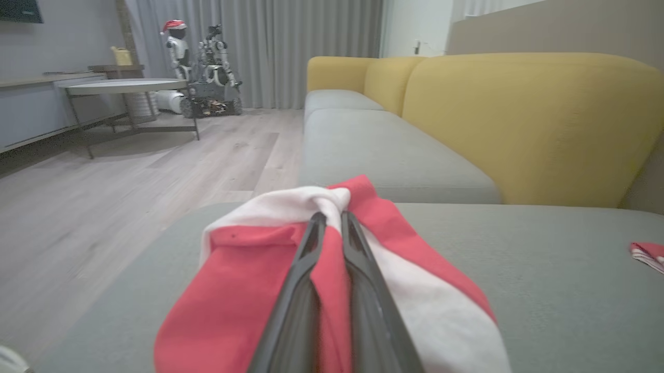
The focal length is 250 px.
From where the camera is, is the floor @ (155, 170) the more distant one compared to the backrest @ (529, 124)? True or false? true
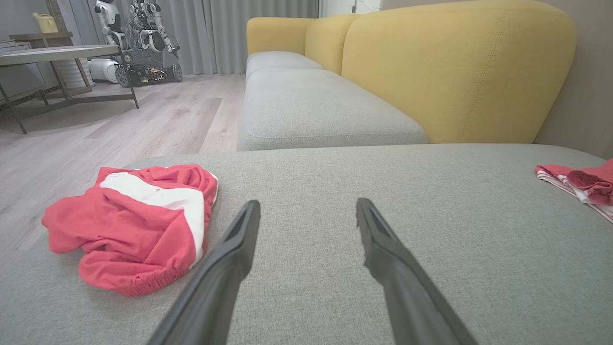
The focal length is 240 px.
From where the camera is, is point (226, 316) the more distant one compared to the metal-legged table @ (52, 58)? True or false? false
